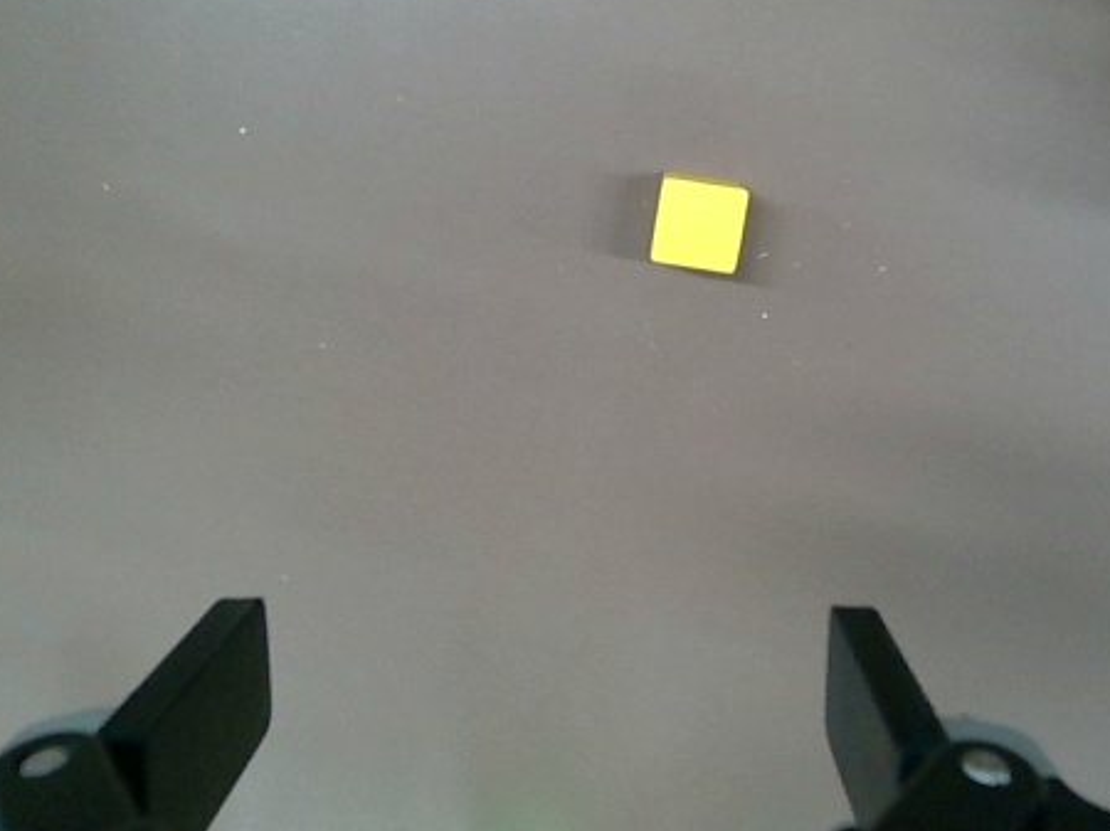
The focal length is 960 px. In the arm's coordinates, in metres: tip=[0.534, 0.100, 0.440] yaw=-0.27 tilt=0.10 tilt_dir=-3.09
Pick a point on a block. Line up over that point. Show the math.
Block: at (699, 225)
Spot straight below the gripper: (660, 273)
Offset right in the picture ≈ 0.024 m
Offset up in the picture ≈ 0.033 m
Picture right, in the arm's axes = (cos(yaw), sin(yaw)) = (cos(-0.27), sin(-0.27)) = (0.964, -0.267)
Picture up, in the arm's axes = (-sin(yaw), cos(yaw)) = (0.267, 0.964)
Move = offset right · picture right + offset up · picture up = 0.024 · (0.964, -0.267) + 0.033 · (0.267, 0.964) = (0.032, 0.025) m
Goal = tip + move = (0.534, 0.100) + (0.032, 0.025) = (0.566, 0.125) m
Length of the move = √(0.032² + 0.025²) = 0.041 m
Lined up before moving (within 0.02 m)? 0.041 ≥ 0.02, so no
